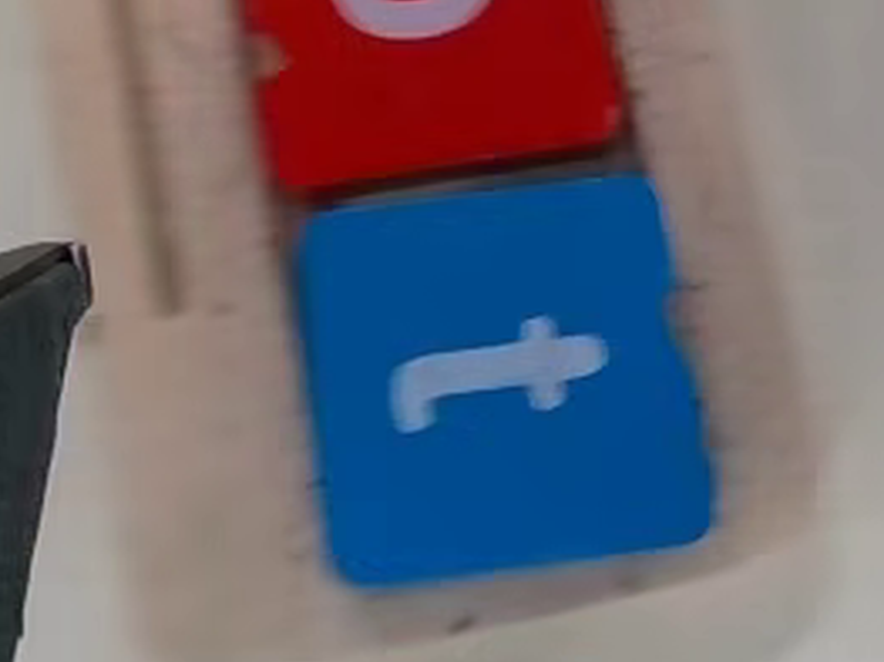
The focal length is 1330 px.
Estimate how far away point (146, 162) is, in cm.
11.7
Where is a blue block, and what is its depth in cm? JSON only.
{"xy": [499, 371], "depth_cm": 10.8}
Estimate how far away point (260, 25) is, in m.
0.115
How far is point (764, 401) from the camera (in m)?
0.125
